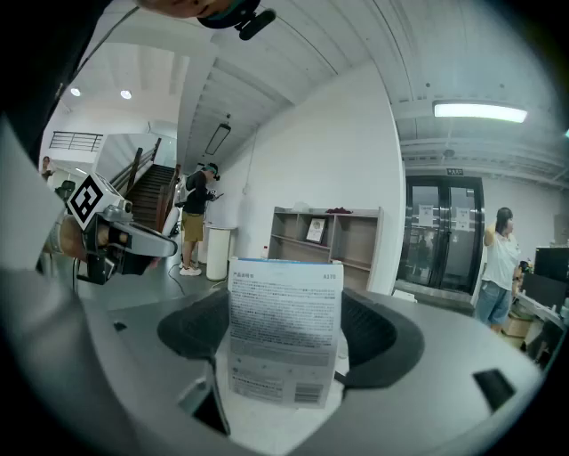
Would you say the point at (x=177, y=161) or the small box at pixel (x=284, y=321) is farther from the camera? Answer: The point at (x=177, y=161)
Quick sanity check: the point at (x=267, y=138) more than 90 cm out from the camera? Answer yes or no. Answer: Yes
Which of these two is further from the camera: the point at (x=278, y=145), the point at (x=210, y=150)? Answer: The point at (x=210, y=150)
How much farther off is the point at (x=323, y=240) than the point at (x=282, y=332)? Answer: About 87 cm
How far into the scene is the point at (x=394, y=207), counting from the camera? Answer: About 63 cm
